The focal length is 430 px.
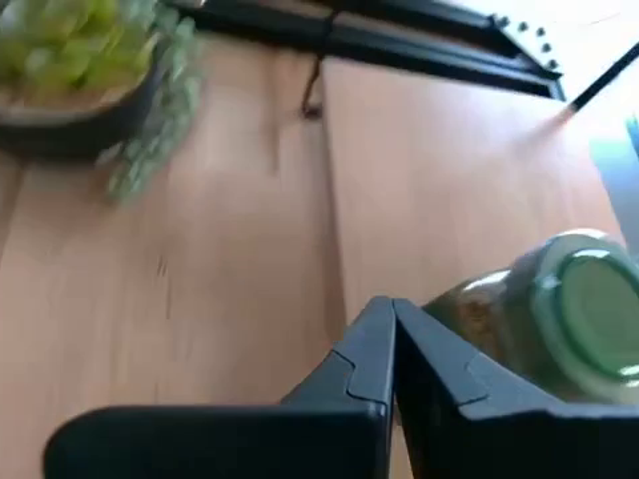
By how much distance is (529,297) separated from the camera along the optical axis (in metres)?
0.11

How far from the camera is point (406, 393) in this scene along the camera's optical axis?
0.274 ft

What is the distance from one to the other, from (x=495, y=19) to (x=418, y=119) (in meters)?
0.19

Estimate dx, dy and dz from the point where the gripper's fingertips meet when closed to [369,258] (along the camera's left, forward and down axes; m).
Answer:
(-0.006, 0.103, -0.009)

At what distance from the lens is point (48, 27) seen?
0.17 m

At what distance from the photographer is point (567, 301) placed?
0.10 meters

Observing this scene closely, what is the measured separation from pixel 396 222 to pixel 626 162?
6.112 ft

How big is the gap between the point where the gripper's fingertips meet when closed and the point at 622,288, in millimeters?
65

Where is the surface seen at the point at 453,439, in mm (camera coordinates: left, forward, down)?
(-19, 59, 28)

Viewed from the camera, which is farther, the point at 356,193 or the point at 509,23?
the point at 509,23

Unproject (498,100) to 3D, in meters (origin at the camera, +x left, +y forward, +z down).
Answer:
(-0.122, 0.284, -0.095)

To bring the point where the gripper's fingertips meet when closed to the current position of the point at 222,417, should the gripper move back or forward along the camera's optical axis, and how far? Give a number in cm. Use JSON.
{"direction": "back", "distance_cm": 7.3}

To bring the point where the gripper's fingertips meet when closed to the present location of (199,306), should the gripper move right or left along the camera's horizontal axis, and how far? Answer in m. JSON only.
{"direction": "left", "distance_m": 0.079}

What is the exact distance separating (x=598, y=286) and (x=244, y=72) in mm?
256

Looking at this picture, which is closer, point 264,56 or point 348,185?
point 348,185

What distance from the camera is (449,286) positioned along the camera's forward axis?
8.48 inches

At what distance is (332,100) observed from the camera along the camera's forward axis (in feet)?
0.81

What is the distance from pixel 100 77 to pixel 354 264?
134 mm

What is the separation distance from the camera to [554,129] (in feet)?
0.94

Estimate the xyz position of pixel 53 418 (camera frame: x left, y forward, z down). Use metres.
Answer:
(0.113, 0.190, 0.076)

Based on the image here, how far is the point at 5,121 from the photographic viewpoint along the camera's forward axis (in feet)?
0.59

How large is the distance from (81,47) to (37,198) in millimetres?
88

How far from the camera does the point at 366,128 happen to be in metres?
0.24

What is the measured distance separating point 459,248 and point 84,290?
7.44 inches

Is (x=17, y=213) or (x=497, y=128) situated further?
(x=497, y=128)

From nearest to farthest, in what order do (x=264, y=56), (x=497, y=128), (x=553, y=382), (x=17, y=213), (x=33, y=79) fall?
(x=553, y=382) → (x=33, y=79) → (x=17, y=213) → (x=497, y=128) → (x=264, y=56)

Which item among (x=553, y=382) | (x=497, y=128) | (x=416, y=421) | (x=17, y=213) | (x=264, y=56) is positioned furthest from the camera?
(x=264, y=56)
